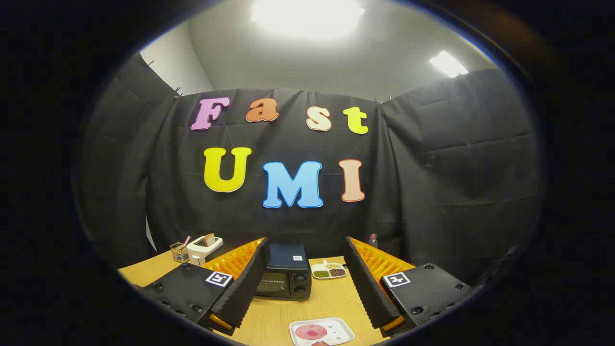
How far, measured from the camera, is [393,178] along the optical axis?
96.6cm

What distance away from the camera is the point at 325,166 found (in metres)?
0.975

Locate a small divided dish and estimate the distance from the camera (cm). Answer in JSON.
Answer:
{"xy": [329, 270], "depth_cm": 59.7}

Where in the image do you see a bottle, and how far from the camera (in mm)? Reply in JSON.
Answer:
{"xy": [373, 240], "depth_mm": 629}

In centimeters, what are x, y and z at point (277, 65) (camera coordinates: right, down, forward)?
(-48.6, -185.3, 162.4)

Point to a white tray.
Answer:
(321,332)

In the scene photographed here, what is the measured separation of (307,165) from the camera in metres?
0.949

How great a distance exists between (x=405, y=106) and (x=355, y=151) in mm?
600

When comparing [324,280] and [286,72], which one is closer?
[324,280]

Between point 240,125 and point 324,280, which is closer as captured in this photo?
point 324,280

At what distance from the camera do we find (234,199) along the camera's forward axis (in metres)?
0.829

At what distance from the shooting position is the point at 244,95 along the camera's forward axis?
3.205 ft

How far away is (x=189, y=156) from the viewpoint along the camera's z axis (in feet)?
2.619

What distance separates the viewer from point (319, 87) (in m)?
1.958

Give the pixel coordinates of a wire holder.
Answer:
[179, 251]

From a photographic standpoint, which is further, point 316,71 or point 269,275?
point 316,71

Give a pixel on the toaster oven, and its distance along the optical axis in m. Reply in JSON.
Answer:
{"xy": [284, 275], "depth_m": 0.369}

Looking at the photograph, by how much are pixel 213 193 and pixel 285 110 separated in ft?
2.624

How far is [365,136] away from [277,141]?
0.640 meters

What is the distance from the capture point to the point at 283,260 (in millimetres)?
426

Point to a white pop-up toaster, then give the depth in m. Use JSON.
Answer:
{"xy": [203, 248], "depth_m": 0.460}

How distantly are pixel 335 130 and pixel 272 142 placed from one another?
0.447 m

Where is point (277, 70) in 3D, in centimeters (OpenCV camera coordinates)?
(-49.4, -180.3, 170.4)
